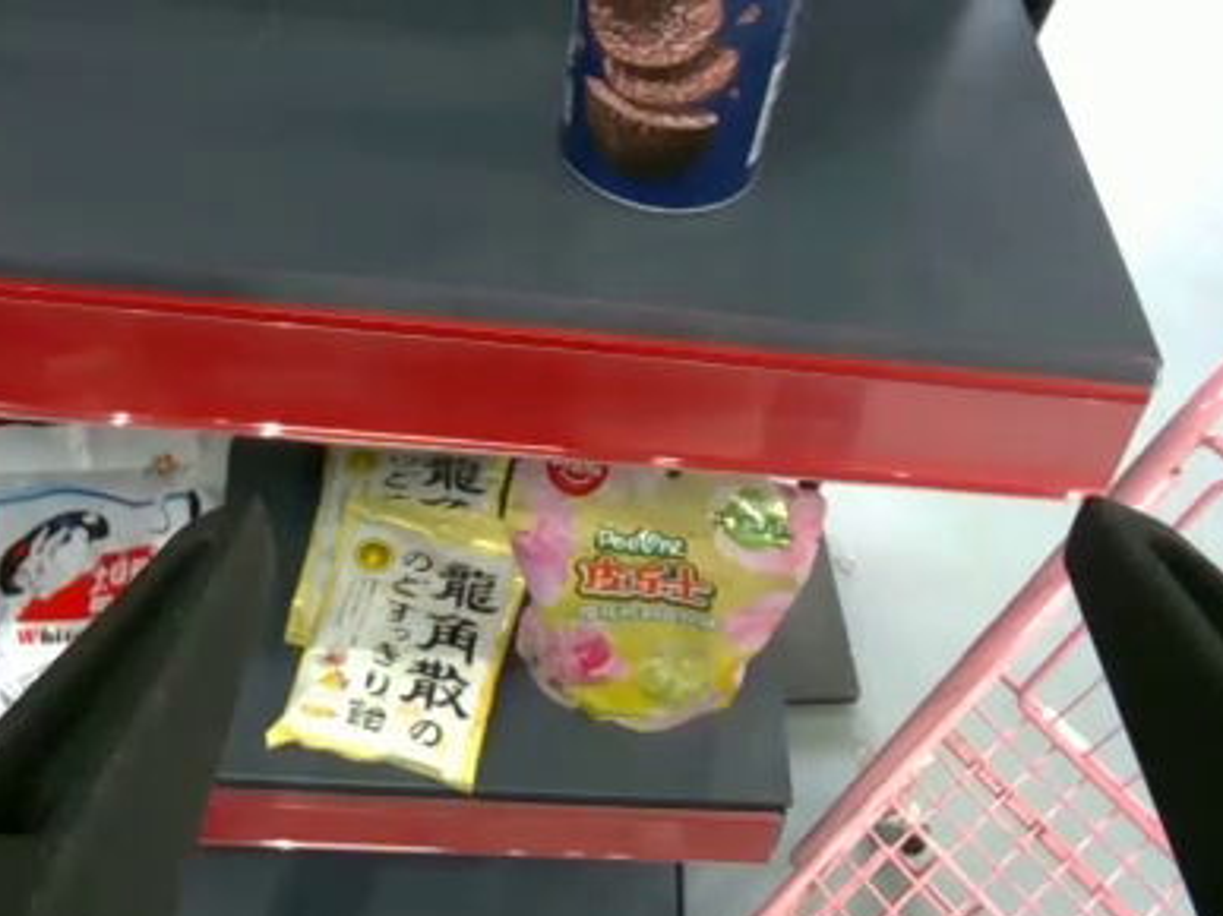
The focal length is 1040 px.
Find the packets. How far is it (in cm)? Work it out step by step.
Location: (415, 617)
Edges: (370, 760), (431, 518)
Apparent span = √((431 - 370)² + (760 - 518)²) = 250 px
Actual span ≈ 17.1 cm
Distance from the camera = focal length · actual span / apparent span = 1040 · 17.1 / 250 = 71.1 cm
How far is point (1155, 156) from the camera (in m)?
2.049
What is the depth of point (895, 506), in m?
1.489
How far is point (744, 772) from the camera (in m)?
0.671
